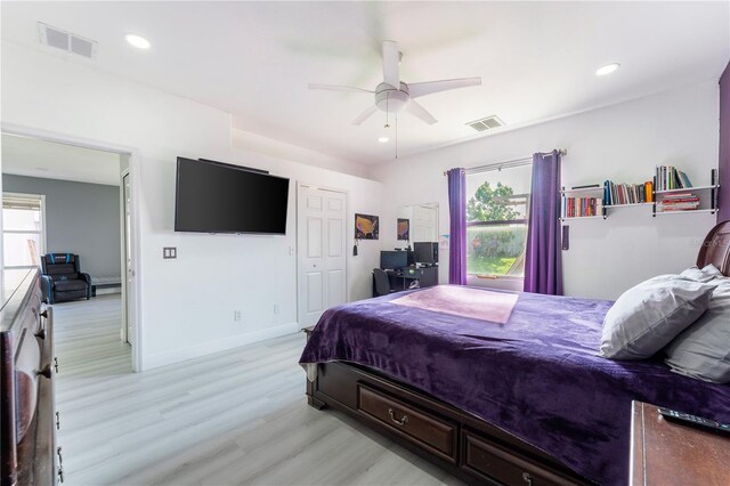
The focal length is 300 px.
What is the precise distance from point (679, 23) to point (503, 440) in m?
2.90

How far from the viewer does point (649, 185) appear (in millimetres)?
2949

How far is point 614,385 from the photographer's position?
1187 millimetres

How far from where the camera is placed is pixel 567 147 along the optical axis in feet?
11.7

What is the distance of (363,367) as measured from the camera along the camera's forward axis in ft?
6.82

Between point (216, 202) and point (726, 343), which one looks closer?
point (726, 343)

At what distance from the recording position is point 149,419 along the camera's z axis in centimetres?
217

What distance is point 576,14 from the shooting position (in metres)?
1.97

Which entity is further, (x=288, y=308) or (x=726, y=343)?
(x=288, y=308)

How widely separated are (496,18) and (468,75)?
0.71 metres

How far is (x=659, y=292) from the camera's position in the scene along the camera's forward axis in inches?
51.1

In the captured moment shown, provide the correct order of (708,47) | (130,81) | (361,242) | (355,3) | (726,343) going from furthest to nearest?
(361,242), (130,81), (708,47), (355,3), (726,343)

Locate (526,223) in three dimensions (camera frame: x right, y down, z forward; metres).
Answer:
(2.11, -0.26, 3.94)

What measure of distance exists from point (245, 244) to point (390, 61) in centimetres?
263

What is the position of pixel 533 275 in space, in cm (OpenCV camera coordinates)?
(206, 40, 369)

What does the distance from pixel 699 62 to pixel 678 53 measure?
0.32 meters

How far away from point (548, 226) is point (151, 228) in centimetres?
436

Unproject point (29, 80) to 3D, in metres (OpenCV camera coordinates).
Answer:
(-2.63, -1.27, 2.36)

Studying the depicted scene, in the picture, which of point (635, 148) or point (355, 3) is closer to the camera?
point (355, 3)

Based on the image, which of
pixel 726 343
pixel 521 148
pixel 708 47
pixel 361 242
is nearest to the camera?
pixel 726 343

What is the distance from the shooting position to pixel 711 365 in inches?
43.4

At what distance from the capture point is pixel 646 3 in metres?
1.88

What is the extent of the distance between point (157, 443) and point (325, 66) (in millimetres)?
2996
